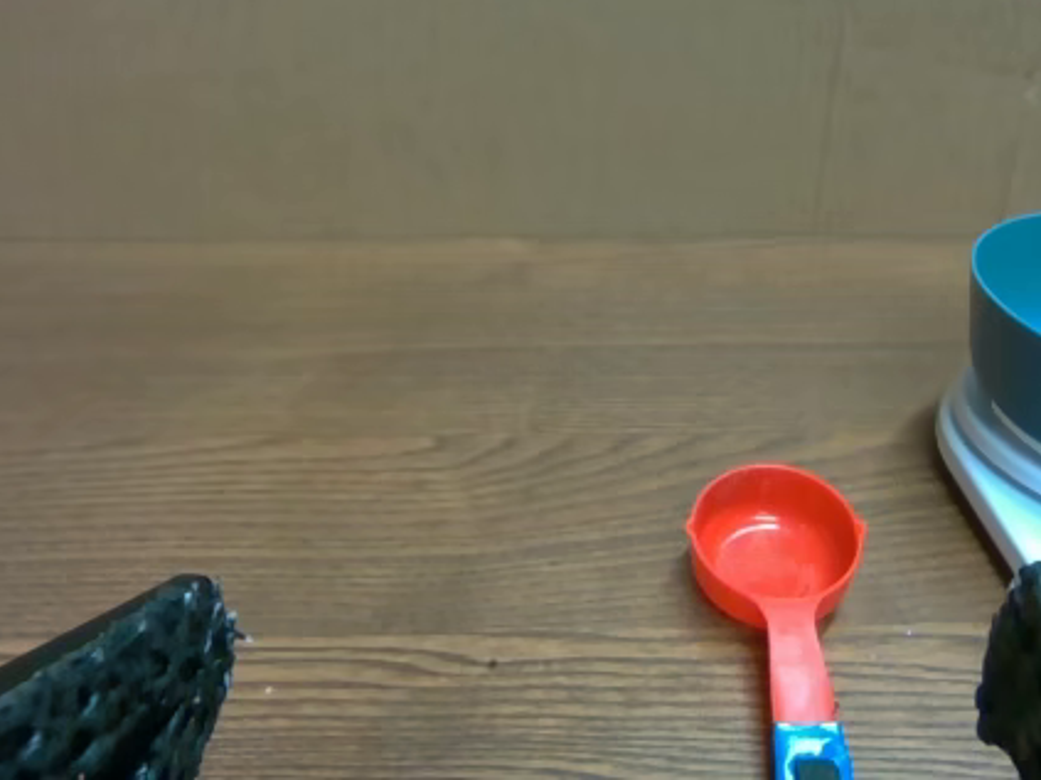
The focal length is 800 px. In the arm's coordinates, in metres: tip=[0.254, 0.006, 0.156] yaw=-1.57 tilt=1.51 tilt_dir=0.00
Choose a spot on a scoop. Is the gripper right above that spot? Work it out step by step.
Scoop: at (773, 525)
Where the gripper would land: below the picture
Error right in the picture: about 0.066 m
Error up in the picture: about 0.182 m
Picture right, in the arm's axes = (cos(yaw), sin(yaw)) = (cos(-1.57), sin(-1.57)) = (0.001, -1.000)
Picture up, in the arm's axes = (-sin(yaw), cos(yaw)) = (1.000, 0.001)
Move = error right * picture right + error up * picture up = 0.066 * (0.001, -1.000) + 0.182 * (1.000, 0.001) = (0.182, -0.066) m
Target = tip + move = (0.254, 0.006) + (0.182, -0.066) = (0.436, -0.060) m
Distance to move = sqrt(0.182^2 + (-0.066)^2) = 0.194 m
Lined up (within 0.02 m)? 0.194 >= 0.02, so no
